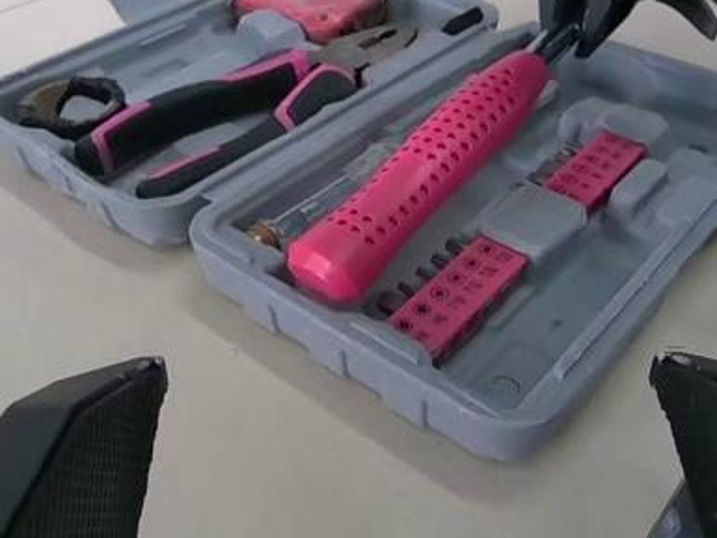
- Camera-to-pliers @ (202,123) range in centimetres? Format: JSON
- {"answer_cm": 27.5}
- Order the point at (21,84) and the open tool case @ (377,378) by distance to the camera: which is closest? Format: JSON
- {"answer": "open tool case @ (377,378)"}
- What distance separates the point at (120,209) from the camera in centimetres? Format: JSON
- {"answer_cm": 22.5}
- How do the point at (256,289) and the point at (680,429) compare, which is closer to the camera? Format: JSON
- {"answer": "point at (680,429)"}
- Of the point at (401,496) and the point at (652,252), which has the smaller depth? Format: JSON
- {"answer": "point at (401,496)"}
- Range to the point at (634,203) in centimetres? Format: JSON
- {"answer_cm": 22.7}
